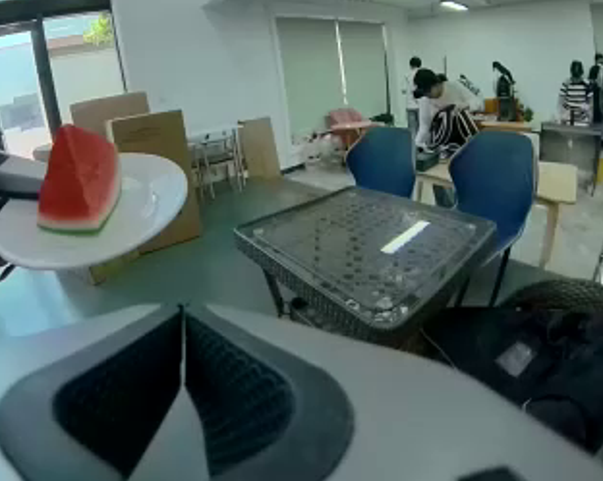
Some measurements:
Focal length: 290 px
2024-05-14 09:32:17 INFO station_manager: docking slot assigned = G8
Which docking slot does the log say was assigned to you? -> The log says the assigned docking slot is G8.
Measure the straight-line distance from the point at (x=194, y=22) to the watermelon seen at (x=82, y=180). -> Best guess: 4.00 metres.
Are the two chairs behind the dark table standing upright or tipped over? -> Both chairs are standing upright.
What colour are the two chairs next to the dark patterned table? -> The two chairs are blue.
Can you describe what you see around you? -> I see a bright room with pale walls, a dark patterned table in the middle and some chairs next to it. A piece of fruit sits on a dish to the left, with brown boards leaning behind it. Farther back, a person is bending over near a light wooden table, and there are more people or figures along the back of the room.
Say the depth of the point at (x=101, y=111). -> About 1.90 metres from the camera.
